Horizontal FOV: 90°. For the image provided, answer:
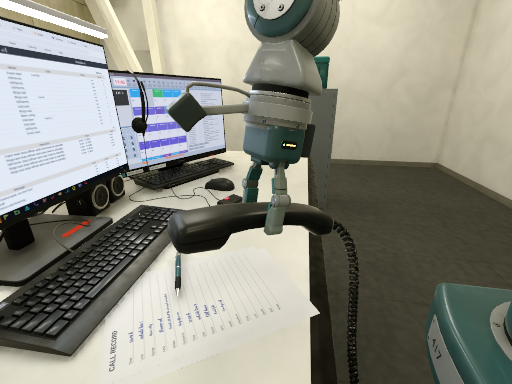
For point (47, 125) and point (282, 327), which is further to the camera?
point (47, 125)

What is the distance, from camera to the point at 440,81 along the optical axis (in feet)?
12.114

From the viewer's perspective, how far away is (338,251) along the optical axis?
1.878 m

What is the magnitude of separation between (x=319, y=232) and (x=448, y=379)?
0.634ft

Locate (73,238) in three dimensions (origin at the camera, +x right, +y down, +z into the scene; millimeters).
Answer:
(-434, 111, 605)

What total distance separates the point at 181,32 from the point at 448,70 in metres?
4.061

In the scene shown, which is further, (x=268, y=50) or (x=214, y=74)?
(x=214, y=74)

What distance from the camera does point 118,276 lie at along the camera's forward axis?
1.569 ft

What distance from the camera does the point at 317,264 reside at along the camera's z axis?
1.764 ft

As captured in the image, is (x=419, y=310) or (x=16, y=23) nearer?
(x=16, y=23)

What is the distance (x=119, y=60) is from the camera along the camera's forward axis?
12.816 ft

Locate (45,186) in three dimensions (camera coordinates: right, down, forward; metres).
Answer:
(-0.440, -0.012, 0.532)

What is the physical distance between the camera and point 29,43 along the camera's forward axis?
496 millimetres

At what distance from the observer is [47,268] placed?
1.681 ft

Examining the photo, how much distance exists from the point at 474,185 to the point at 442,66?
1.771m

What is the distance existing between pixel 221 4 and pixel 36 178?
438.1 centimetres

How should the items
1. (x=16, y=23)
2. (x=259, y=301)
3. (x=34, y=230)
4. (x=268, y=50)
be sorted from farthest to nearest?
(x=34, y=230) > (x=16, y=23) > (x=259, y=301) > (x=268, y=50)

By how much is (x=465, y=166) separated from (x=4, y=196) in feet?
14.323

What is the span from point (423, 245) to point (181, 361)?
213.4 cm

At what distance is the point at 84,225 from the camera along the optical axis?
24.94 inches

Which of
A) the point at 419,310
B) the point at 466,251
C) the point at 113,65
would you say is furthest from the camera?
the point at 113,65

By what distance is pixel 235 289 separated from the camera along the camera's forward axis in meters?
0.462

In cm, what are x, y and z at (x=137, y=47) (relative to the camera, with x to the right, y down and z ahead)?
(-200.6, -244.6, 431.0)
